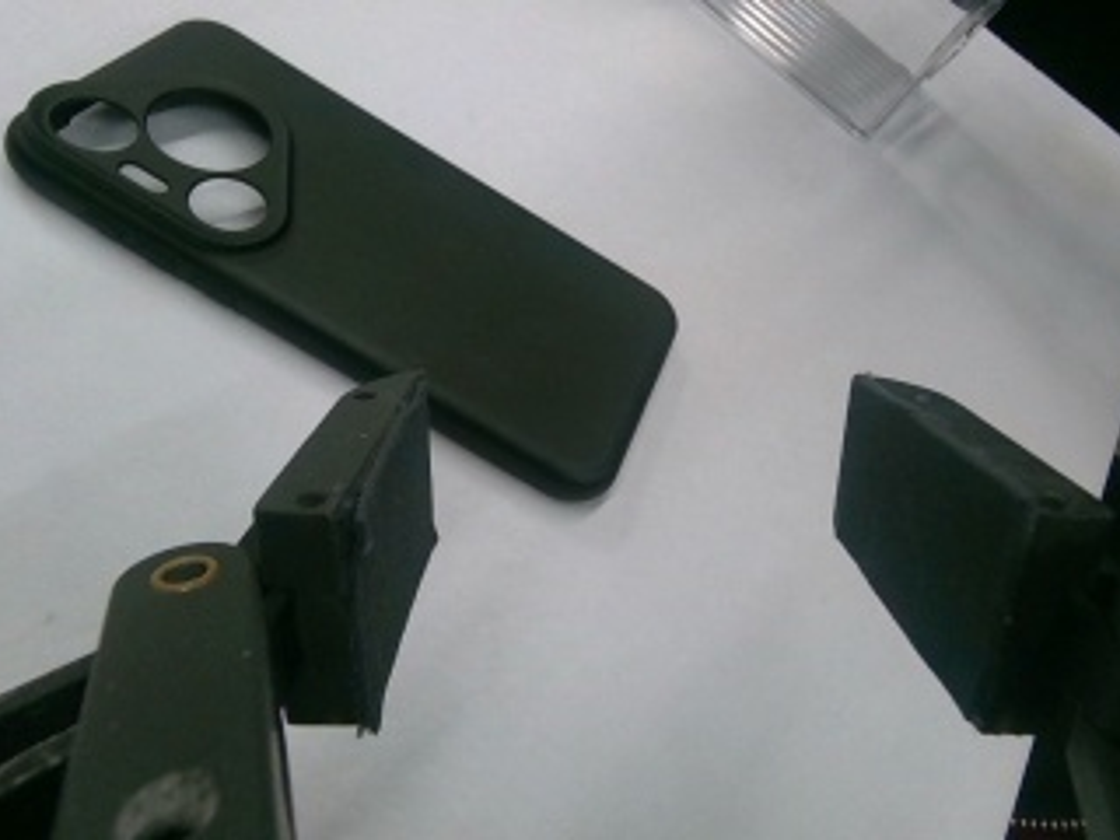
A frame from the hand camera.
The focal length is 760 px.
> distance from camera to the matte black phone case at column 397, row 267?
Seen from the camera, the matte black phone case at column 397, row 267 lies at a depth of 7.6 inches.
